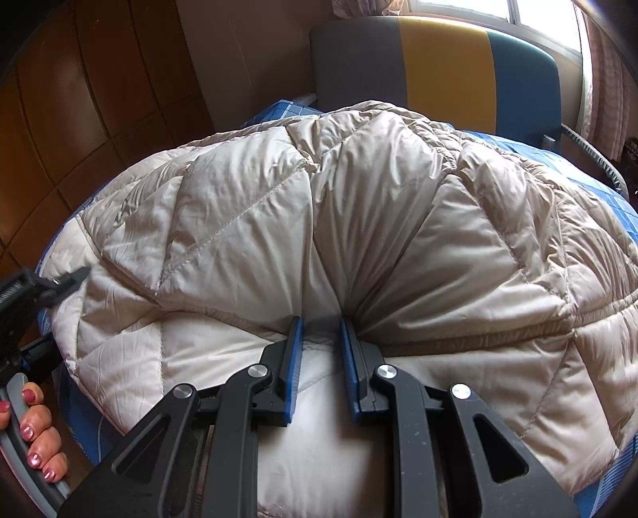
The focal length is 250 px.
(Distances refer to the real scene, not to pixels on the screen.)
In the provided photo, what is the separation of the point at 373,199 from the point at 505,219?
0.067m

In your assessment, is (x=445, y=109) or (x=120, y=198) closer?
(x=120, y=198)

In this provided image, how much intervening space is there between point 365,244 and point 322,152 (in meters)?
0.062

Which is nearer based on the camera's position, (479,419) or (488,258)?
(479,419)

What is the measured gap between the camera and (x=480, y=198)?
0.097 metres

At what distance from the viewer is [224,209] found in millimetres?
113

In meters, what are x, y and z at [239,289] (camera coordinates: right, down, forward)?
(-0.034, 0.010, 0.103)

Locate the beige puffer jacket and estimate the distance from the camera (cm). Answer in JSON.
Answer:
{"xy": [359, 222], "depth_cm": 10.6}

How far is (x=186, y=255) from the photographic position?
0.354 feet

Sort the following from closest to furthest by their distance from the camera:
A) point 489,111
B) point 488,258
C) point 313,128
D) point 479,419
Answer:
point 479,419 < point 488,258 < point 313,128 < point 489,111

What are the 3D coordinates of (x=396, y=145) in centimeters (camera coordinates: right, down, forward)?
(4.3, -6.6, 11.6)

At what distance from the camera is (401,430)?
0.163 feet

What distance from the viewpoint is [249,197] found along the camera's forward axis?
0.372ft

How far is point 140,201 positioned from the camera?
13.8cm

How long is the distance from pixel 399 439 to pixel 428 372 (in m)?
0.040

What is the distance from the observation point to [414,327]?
91 mm

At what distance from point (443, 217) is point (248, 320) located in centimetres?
9.7

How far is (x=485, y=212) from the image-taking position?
0.094 meters
